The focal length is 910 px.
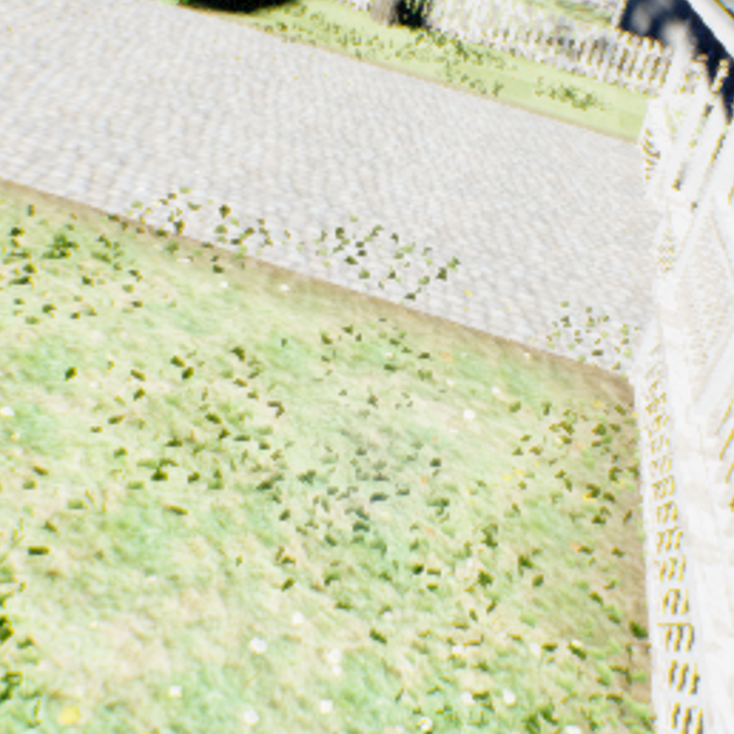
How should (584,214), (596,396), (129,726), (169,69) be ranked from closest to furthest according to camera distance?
(129,726)
(596,396)
(584,214)
(169,69)

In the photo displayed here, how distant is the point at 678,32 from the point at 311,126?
18.3 m

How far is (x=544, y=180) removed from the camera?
14.0 metres

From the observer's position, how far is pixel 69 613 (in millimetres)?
5215

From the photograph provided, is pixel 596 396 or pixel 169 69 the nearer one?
pixel 596 396

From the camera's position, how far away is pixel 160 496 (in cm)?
614

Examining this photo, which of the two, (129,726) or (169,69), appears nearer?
(129,726)

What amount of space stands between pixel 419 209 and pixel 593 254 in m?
2.36

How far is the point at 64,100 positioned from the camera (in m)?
12.1

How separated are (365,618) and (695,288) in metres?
4.16

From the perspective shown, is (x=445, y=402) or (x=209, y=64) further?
(x=209, y=64)

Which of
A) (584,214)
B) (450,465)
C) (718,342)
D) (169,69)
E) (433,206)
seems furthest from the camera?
(169,69)

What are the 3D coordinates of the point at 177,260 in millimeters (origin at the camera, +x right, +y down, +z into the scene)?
(-1829, -1086, 8974)

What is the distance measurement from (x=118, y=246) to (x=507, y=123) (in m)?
9.78

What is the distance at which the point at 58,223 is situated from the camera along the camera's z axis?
907cm

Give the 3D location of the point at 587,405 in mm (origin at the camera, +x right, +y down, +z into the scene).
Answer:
(2055, 320, 8368)

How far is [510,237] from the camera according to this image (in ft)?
37.9

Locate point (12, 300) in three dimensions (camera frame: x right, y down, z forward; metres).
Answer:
(-2.92, -0.60, 7.72)

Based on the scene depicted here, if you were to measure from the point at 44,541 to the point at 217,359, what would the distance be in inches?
93.9

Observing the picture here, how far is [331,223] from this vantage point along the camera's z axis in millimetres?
10618

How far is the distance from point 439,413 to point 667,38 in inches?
939

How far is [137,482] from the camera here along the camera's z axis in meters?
6.12

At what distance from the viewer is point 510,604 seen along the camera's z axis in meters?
5.99
